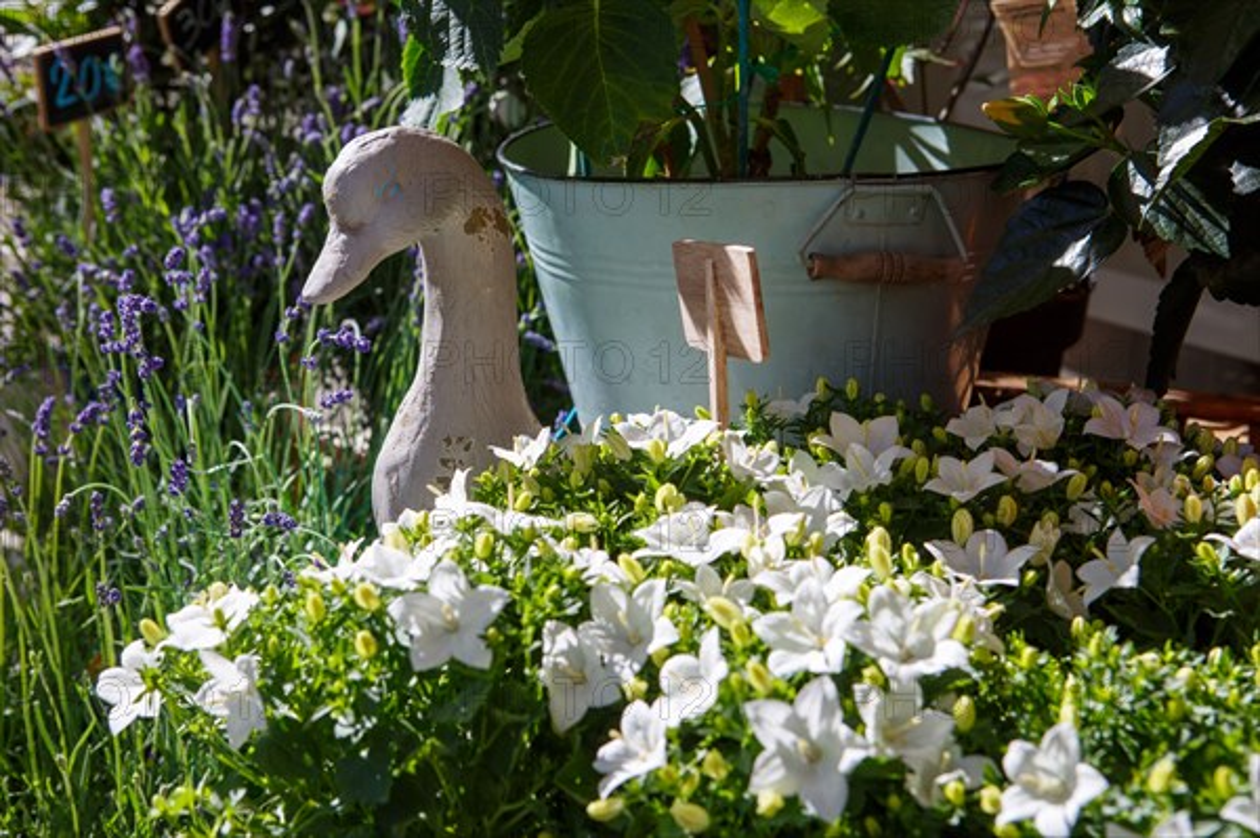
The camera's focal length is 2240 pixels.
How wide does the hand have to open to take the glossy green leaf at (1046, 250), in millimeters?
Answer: 57 millimeters
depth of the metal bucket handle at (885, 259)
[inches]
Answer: 57.7 inches
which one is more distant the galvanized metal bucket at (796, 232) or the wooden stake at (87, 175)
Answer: the wooden stake
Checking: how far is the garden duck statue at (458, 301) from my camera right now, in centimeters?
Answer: 147.4 centimeters
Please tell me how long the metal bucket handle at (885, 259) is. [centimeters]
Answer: 10.7 centimeters
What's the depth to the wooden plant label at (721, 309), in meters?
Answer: 1.371 meters
